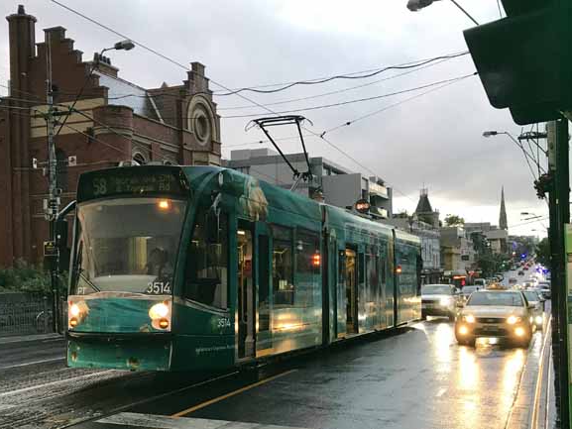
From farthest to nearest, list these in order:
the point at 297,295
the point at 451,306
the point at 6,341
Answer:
1. the point at 451,306
2. the point at 6,341
3. the point at 297,295

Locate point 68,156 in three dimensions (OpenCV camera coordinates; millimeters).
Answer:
(-12903, -3475, 40953)

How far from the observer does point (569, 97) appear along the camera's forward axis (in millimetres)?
2912

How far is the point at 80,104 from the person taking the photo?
134ft

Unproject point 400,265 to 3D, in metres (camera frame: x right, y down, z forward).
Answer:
(3.87, 1.70, 23.16)

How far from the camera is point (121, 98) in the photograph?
139 ft

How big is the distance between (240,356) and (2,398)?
12.1ft

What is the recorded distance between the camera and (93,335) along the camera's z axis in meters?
9.94

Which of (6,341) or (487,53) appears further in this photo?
(6,341)

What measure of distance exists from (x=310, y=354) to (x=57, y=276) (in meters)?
12.4

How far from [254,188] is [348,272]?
6458 millimetres

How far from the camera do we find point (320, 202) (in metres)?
16.6

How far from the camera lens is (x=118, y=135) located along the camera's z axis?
129 feet

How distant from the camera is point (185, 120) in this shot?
4652cm

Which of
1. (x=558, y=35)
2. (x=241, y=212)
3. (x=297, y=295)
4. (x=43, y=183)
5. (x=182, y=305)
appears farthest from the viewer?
(x=43, y=183)

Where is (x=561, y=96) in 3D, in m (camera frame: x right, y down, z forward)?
(1.14, -0.49, 2.85)

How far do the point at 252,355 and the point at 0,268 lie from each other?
31260mm

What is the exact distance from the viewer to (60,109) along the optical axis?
138ft

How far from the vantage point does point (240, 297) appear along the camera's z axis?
38.7ft

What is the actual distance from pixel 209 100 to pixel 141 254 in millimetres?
40278

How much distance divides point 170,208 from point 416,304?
1700cm

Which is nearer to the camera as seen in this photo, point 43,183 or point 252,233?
point 252,233

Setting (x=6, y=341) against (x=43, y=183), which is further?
(x=43, y=183)
